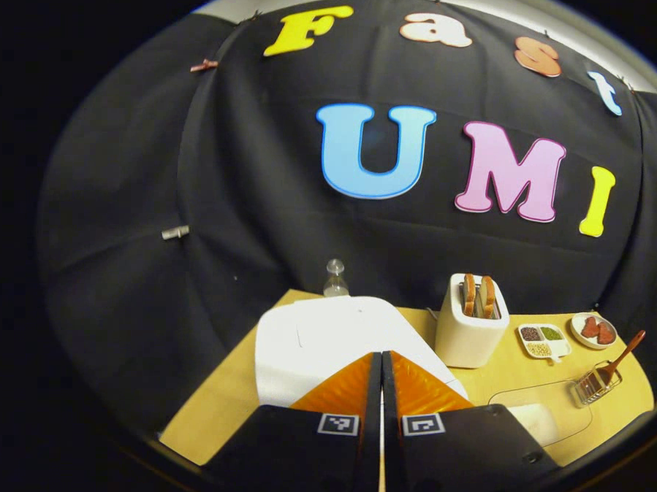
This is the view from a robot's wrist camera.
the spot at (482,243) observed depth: 54.3 centimeters
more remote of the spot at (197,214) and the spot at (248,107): The spot at (197,214)
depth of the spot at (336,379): 11.1 centimeters
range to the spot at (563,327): 38.4 centimeters
